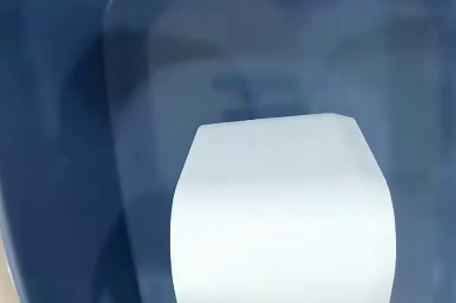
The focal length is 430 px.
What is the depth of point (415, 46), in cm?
17.5
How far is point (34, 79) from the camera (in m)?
0.114
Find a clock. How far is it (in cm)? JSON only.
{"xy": [281, 255], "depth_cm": 8.3}
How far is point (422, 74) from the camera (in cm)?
17.8
